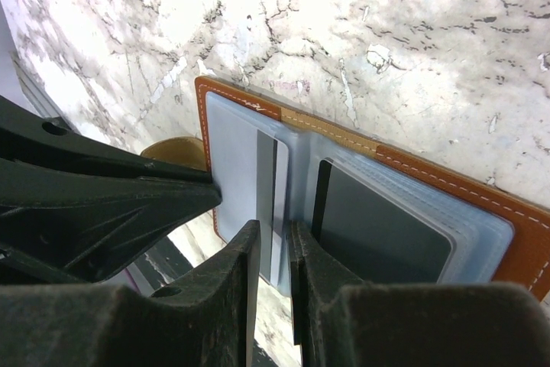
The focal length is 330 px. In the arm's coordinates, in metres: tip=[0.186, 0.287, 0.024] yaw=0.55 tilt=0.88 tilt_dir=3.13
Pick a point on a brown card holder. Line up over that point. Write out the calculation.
Brown card holder: pixel (548, 238)
Where the gripper would land: (280, 224)
Offset right in the image ≈ 0.092 m
Offset up in the image ≈ 0.034 m (as if seen from straight overhead; perspective puts the point's pixel below the landing spot)
Image right, in the arm's axes = (cos(yaw), sin(yaw)) = (cos(0.55), sin(0.55)) = (0.853, 0.523)
Image up, in the arm's axes = (-sin(yaw), cos(yaw)) = (-0.523, 0.853)
Move = offset right × image right + offset up × image up = 0.092 × (0.853, 0.523) + 0.034 × (-0.523, 0.853) = (0.061, 0.077) m
New position = tip + move = (0.186, 0.287) + (0.061, 0.077) = (0.247, 0.364) m
Length of the move = √(0.061² + 0.077²) = 0.098 m
Lined up before moving (within 0.02 m)? 0.098 ≥ 0.02, so no
